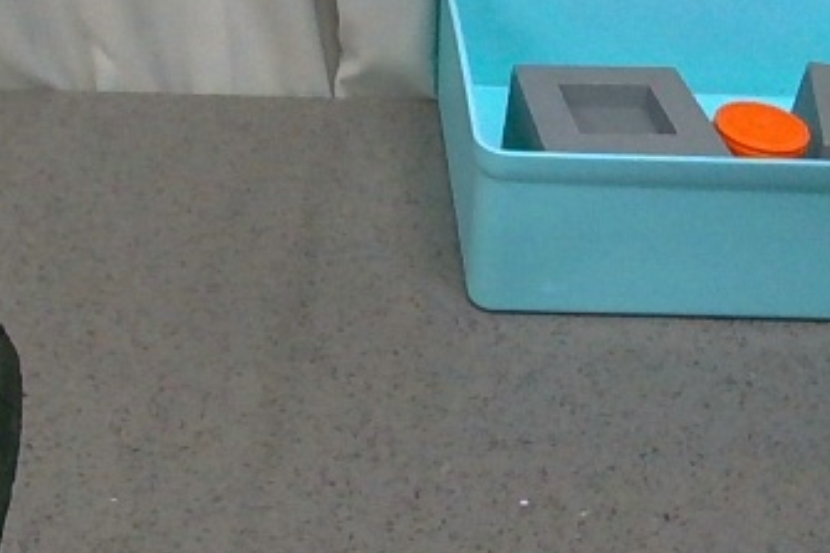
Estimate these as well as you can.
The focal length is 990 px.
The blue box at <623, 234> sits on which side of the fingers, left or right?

Right

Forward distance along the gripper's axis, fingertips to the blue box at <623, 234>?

29.5 cm

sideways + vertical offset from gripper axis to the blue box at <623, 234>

12.4 cm to the right / 18.4 cm down

